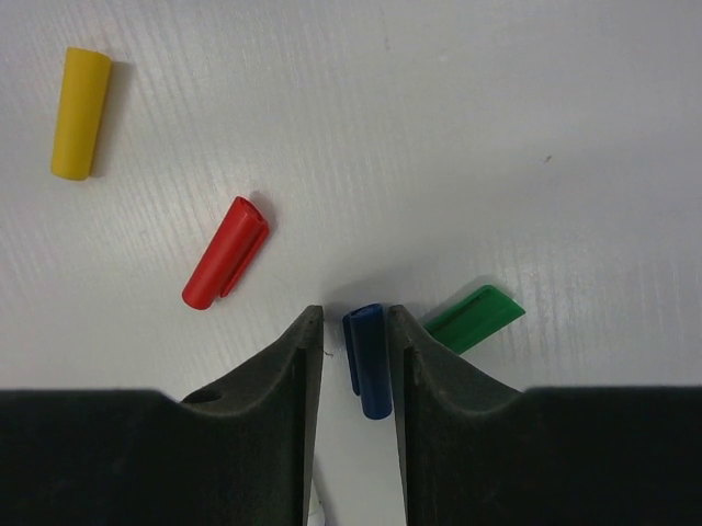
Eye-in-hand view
Measured from the camera, the red cap @ (242,232) is 13.9 cm away.
A grasp on the red cap @ (242,232) requires a jaw opening of about 1.4 cm.
The maximum extent of the red cap @ (242,232) is roughly 4.0 cm.
The camera's distance to the yellow cap @ (86,70) comes out to 13.1 cm.
The physical length of the yellow cap @ (86,70) comes to roughly 4.1 cm.
